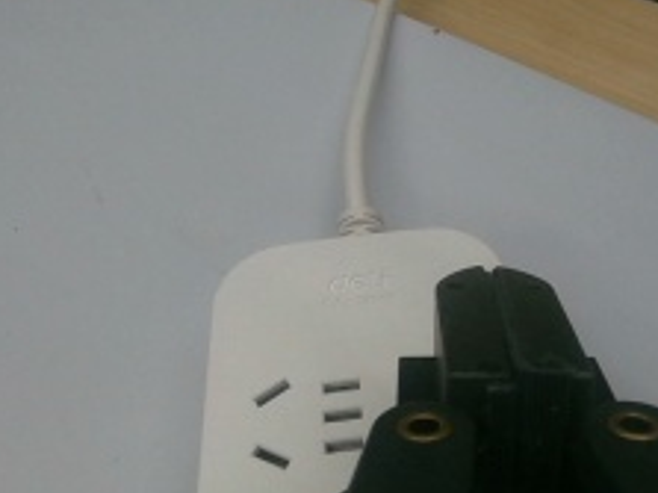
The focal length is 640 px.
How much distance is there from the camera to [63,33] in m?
0.285

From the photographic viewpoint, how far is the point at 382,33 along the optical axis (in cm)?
25.2

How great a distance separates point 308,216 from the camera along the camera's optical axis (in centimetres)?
20.5

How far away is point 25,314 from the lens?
7.69 inches

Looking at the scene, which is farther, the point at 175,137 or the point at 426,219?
the point at 175,137

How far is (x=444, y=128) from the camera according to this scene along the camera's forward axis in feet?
0.728

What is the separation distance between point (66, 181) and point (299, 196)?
8.0 cm

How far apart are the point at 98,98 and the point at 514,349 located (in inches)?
8.61

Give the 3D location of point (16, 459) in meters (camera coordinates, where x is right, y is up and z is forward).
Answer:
(-0.077, -0.053, 0.168)

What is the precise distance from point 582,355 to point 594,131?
0.159 m

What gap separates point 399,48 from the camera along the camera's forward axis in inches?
9.93

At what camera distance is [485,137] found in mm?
217

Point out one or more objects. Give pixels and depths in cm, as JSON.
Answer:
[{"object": "power strip", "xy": [299, 370], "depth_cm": 13.6}]

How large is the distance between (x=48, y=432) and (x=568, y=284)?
14.4cm

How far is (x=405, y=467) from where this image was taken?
0.064 meters

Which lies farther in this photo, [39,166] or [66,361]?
[39,166]

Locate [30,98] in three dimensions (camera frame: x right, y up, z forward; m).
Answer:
(-0.110, 0.055, 0.260)

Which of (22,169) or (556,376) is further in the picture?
(22,169)
